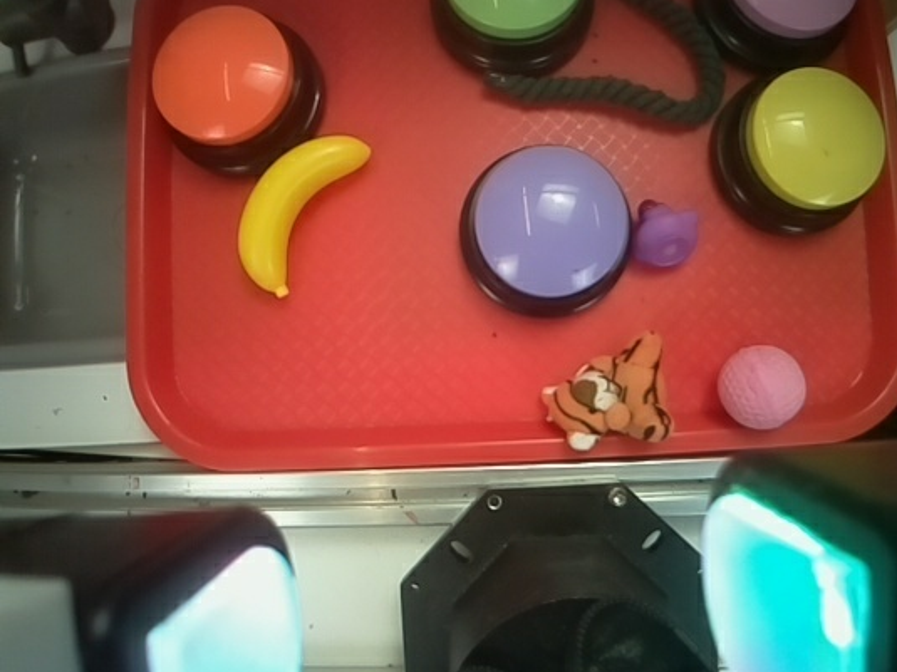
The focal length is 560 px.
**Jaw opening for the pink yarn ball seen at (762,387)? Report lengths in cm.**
about 4.6 cm

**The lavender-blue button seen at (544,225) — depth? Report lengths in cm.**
about 28.2 cm

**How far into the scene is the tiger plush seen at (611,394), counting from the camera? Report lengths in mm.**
about 288 mm

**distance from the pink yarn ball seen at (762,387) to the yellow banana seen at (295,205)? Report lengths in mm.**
about 270 mm

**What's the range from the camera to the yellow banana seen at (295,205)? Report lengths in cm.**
about 30.5 cm

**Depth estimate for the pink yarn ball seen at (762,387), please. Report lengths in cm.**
about 28.4 cm

